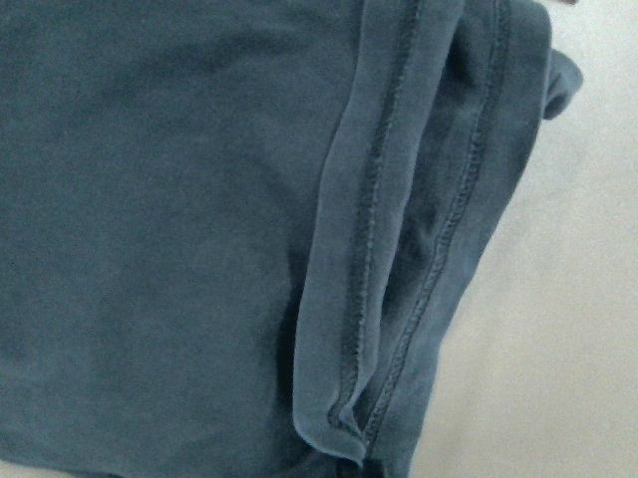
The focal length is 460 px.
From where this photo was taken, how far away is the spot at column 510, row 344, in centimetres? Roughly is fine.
19cm

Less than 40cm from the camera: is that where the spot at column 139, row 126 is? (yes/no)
yes

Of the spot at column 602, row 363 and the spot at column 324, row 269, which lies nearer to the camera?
the spot at column 324, row 269

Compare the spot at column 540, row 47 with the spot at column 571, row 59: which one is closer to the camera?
the spot at column 540, row 47

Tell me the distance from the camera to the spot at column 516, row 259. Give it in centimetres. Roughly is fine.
19cm

